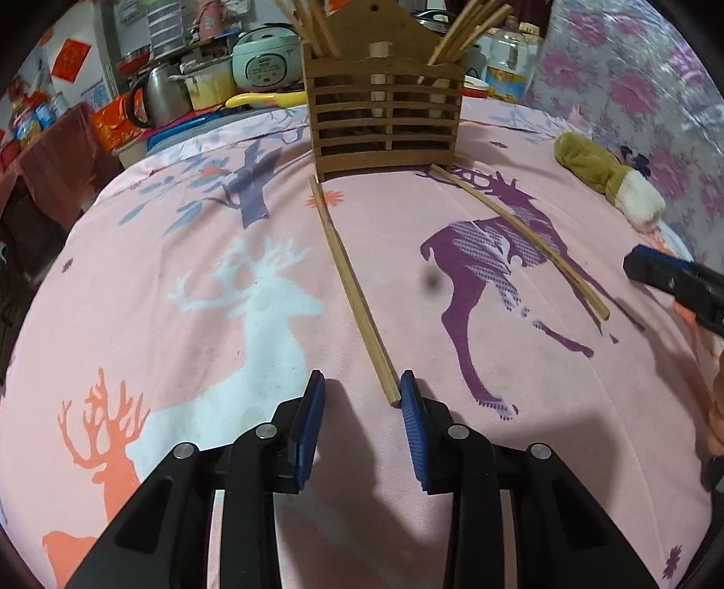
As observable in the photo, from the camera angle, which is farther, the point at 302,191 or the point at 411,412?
the point at 302,191

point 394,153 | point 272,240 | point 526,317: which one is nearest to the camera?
point 526,317

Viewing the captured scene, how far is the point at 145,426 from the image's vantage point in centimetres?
10.2

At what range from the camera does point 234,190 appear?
0.769 feet

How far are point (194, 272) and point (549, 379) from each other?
23.2cm

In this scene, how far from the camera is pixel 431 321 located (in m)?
0.146

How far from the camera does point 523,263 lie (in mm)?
176

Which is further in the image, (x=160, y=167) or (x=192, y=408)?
(x=160, y=167)

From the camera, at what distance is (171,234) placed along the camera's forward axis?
0.651 ft

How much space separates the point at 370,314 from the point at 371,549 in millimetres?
116

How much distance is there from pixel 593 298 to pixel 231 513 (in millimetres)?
236

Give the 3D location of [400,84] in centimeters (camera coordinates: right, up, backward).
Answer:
(3.3, 18.3, -19.3)

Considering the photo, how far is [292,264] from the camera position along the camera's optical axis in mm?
172

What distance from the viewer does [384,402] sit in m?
0.119

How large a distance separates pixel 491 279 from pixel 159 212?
31.2 centimetres

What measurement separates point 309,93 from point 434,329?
20.6 cm

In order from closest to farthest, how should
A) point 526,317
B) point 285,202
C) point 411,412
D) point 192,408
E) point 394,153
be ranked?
1. point 411,412
2. point 192,408
3. point 526,317
4. point 285,202
5. point 394,153

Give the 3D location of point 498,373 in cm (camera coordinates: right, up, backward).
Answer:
(7.0, -3.9, -12.6)

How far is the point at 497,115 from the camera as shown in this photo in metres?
0.440

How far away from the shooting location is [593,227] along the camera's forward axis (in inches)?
8.34

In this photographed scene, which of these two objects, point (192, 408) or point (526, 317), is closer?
point (192, 408)

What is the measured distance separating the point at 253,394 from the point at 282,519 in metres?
0.060

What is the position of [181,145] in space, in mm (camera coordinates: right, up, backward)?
(-302, 255, -349)
